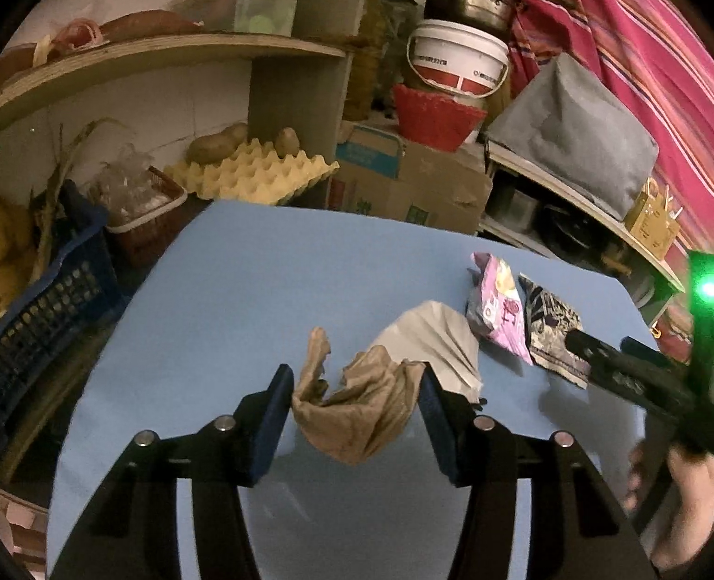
<question>Locate a blue table with one point.</question>
<answer>column 241, row 286</answer>
<question>Quick one: the spot at column 349, row 358 nearer the lens than the spot at column 352, row 412? (yes/no)</question>
<answer>no</answer>
<question>Where in the image can you see an egg tray?</question>
<answer>column 255, row 174</answer>
<question>distance camera the crumpled brown paper bag</question>
<answer>approximately 0.089 m</answer>
